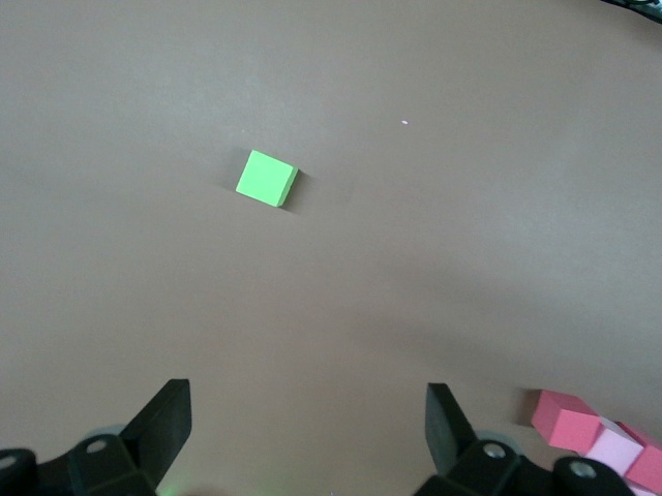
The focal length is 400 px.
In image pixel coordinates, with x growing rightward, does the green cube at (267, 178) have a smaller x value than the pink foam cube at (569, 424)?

yes

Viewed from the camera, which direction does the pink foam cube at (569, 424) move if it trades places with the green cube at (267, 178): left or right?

left

